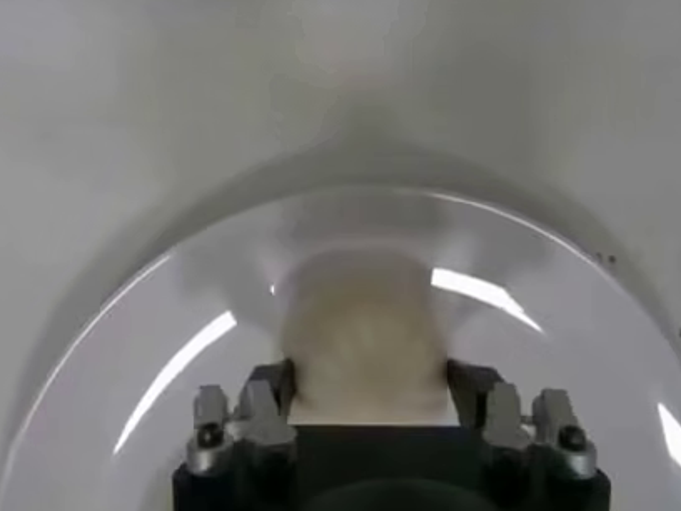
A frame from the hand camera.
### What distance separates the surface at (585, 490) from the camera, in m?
0.142 meters

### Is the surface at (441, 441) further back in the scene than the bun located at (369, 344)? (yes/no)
no

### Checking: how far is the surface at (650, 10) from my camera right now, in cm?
26.0 centimeters

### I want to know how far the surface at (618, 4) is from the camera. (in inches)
10.2 inches

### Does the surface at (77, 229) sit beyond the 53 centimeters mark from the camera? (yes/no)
no

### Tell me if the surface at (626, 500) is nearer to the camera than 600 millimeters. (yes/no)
yes

